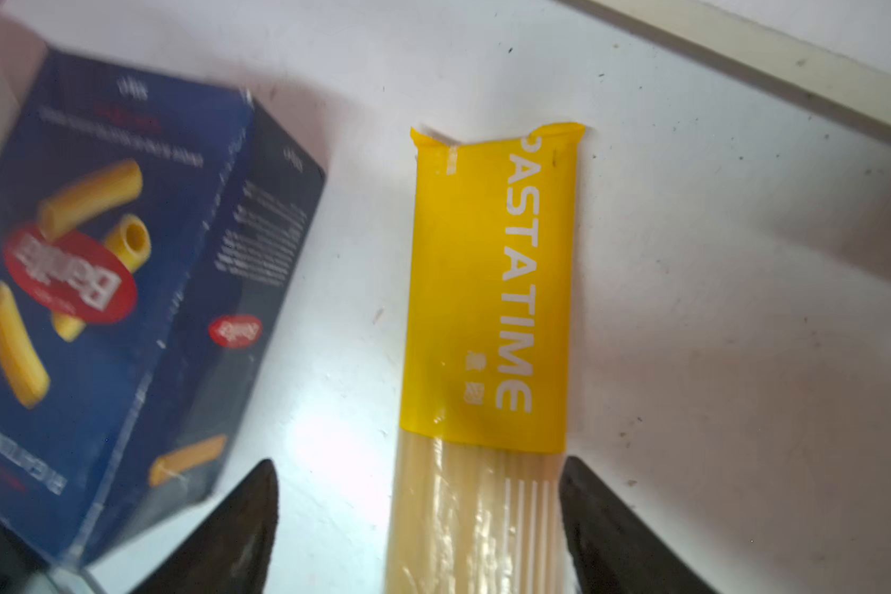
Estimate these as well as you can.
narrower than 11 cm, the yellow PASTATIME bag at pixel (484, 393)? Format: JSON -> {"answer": true}
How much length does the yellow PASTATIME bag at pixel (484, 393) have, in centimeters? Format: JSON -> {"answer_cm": 14.0}
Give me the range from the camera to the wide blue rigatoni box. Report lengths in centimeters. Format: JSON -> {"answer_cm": 15.8}
